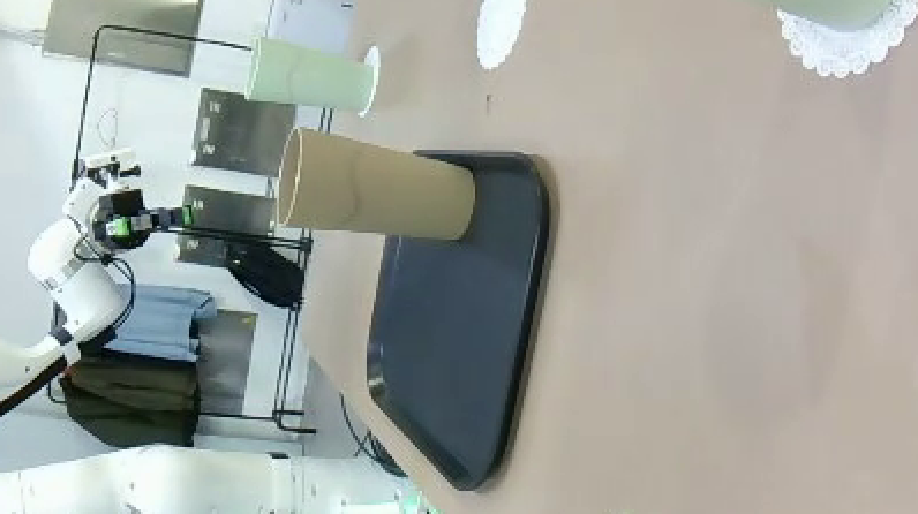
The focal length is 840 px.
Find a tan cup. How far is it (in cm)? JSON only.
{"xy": [340, 183], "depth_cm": 66.2}
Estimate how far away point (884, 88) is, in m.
0.299
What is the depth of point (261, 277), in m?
4.369
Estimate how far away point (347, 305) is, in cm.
107.3
